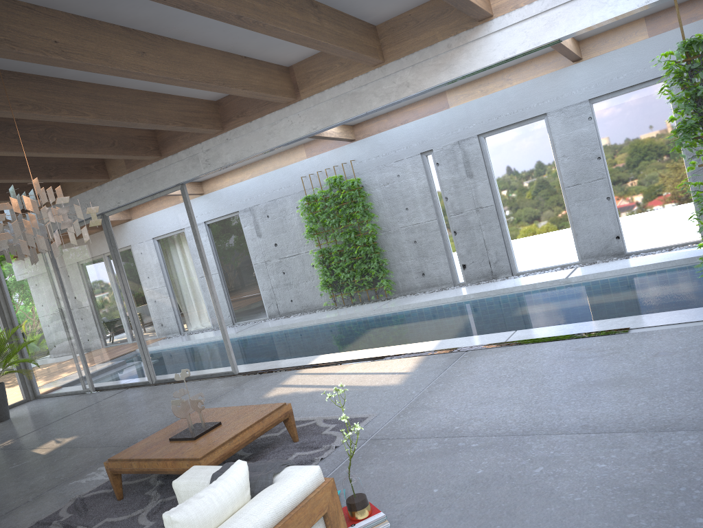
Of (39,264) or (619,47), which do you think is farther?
(39,264)

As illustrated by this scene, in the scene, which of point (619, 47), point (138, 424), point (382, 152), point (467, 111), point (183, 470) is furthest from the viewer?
point (382, 152)

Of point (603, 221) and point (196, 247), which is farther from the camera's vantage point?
point (603, 221)

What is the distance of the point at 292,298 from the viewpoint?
1304 centimetres

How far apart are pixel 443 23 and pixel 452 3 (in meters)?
0.77

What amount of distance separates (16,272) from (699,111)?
34.6 ft

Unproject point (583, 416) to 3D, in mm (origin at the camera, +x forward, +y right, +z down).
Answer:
(4063, 1546, 1019)

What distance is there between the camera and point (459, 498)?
3429 mm

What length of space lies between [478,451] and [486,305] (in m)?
5.16

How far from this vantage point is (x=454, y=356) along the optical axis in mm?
6410

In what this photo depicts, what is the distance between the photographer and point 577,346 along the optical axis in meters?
5.64

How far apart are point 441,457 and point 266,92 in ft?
13.8

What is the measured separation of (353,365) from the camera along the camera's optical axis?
7217 mm

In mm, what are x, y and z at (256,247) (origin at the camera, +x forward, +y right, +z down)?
(13295, -2076, -352)

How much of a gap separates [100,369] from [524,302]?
22.7 feet

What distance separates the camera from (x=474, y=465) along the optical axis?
3.79 meters

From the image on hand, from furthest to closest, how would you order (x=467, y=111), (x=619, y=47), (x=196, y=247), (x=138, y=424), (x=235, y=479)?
(x=467, y=111) > (x=619, y=47) > (x=196, y=247) > (x=138, y=424) > (x=235, y=479)

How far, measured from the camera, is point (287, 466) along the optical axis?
317 cm

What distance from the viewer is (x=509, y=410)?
4.51 metres

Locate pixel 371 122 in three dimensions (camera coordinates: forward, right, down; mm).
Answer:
(11373, 365, -2635)

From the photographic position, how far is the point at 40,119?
5673 millimetres

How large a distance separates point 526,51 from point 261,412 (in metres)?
3.96

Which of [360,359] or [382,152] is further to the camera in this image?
[382,152]
